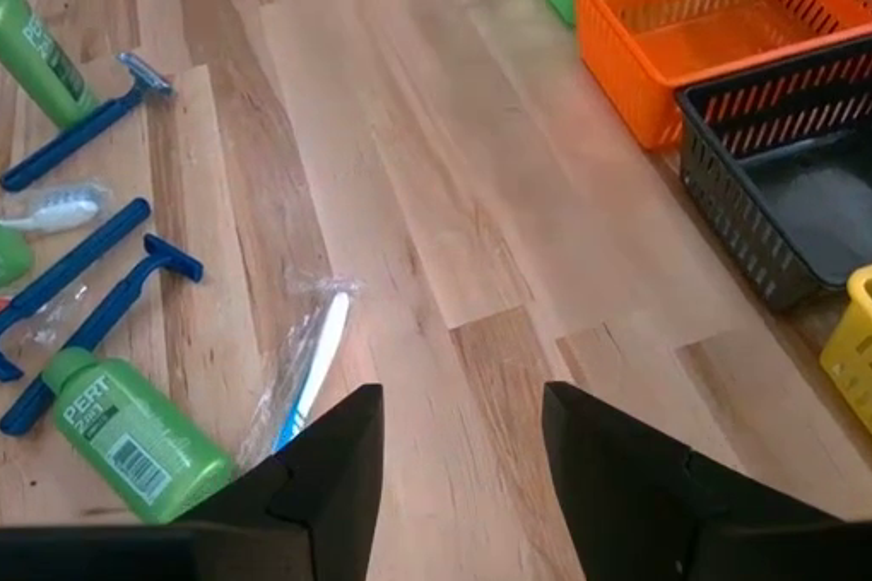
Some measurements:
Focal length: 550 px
Q: How far from the tips of my gripper is the green bottle near <41, 74> (meters)?
A: 0.359 m.
Q: What left/right and up/down correction puts the orange bin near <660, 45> dead ahead of the jaws (meters)?
A: Right by 0.137 m, up by 0.088 m.
Q: How far is the orange bin beyond where the jaws currently end, along the gripper axis (meters)?
A: 0.277 m.
